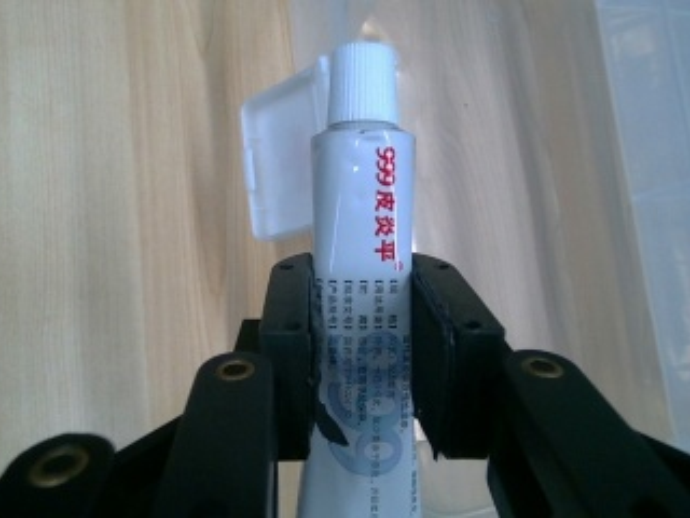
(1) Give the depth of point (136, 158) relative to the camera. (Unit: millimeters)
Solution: around 254 millimeters
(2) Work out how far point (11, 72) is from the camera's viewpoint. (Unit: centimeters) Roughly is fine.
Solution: around 24 centimeters
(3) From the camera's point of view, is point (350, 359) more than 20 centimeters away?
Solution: nope
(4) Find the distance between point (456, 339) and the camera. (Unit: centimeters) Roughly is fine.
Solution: around 8 centimeters
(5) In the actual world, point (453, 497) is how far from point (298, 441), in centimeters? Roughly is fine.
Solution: around 24 centimeters
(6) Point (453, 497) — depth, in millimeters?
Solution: around 280 millimeters
